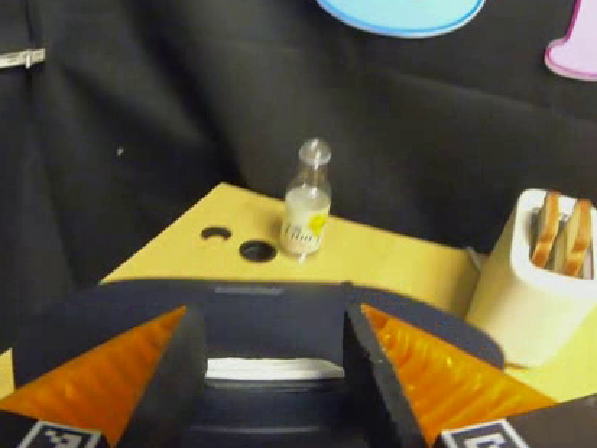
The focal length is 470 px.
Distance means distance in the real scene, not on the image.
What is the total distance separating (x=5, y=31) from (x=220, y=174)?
515 millimetres

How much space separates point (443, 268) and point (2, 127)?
0.821 meters

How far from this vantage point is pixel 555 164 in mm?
675

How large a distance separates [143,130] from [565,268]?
2.493 feet

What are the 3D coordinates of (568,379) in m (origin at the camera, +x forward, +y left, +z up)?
(0.492, -0.333, -0.248)

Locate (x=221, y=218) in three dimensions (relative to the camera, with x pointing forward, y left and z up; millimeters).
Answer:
(761, 124, 7)

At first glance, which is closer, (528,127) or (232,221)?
(528,127)

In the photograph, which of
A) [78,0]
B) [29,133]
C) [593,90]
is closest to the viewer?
[593,90]

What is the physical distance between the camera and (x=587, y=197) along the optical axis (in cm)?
68.8

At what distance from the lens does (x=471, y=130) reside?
68.8cm

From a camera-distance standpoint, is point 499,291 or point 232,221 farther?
point 232,221

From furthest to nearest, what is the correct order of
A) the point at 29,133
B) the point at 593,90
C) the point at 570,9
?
the point at 29,133, the point at 593,90, the point at 570,9

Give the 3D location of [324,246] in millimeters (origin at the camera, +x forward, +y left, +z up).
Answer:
(727, -40, -40)

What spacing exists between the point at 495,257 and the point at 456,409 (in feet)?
1.730

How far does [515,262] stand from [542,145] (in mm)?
313

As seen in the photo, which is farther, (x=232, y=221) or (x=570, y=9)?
(x=232, y=221)

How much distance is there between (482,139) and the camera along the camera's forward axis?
692 mm

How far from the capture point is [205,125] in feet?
2.709

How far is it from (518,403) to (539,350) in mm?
475

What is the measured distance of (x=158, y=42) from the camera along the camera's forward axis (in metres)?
0.744

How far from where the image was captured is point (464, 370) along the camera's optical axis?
115mm

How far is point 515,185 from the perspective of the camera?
0.719 metres

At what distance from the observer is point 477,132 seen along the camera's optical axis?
68.7 cm
